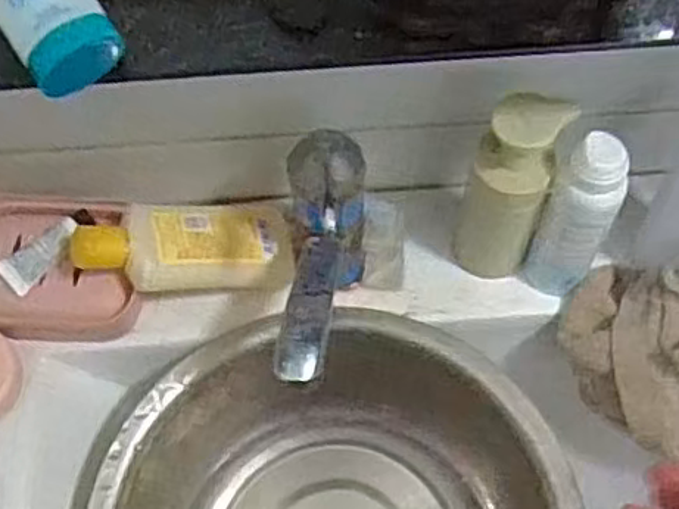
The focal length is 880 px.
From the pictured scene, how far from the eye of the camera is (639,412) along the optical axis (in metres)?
0.57

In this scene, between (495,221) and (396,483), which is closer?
(495,221)

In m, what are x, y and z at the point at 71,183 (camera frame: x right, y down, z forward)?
(-0.215, -0.057, 0.705)

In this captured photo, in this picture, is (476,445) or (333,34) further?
(476,445)

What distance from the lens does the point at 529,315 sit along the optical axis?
623 millimetres

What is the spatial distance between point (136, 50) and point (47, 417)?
303 millimetres

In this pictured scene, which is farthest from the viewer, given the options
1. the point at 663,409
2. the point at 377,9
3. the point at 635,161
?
the point at 635,161

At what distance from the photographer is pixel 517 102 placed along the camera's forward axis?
0.52 m

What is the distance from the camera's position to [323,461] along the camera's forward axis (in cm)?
66.6

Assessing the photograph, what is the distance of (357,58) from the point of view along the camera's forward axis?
0.43 meters

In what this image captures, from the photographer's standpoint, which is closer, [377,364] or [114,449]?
[114,449]

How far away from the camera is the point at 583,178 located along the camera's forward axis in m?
0.52

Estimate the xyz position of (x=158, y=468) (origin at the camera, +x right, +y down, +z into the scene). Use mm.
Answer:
(-124, 147, 603)

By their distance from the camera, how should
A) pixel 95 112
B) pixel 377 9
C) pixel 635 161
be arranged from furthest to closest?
pixel 95 112 > pixel 635 161 > pixel 377 9

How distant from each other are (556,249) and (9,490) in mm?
395

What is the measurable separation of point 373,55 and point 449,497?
1.184ft

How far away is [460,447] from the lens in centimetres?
66.0

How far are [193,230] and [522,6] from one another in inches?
10.91

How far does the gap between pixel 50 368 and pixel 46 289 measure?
0.07 m

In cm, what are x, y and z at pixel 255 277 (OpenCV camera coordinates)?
(-5.8, 1.6, 60.9)

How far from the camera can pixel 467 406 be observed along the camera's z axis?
666 mm

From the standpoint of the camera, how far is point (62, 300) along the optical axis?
598 millimetres

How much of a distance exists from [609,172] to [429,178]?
6.55 inches
